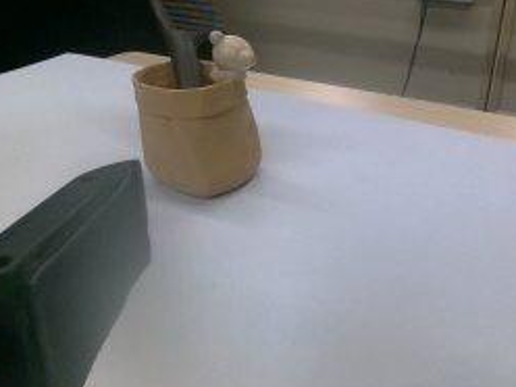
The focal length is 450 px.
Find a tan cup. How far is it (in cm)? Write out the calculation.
Pixel: (202, 150)
Endpoints: (143, 136), (254, 120)
Size in the image = √((254 - 143)² + (136 - 120)²) = 112 px
True size ≈ 7.6 cm
Distance from the camera = focal length × true size / size in the image = 450 × 7.6 / 112 = 30.5 cm
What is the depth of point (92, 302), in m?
0.070
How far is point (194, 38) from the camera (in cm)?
32.7
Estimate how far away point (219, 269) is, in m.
0.251
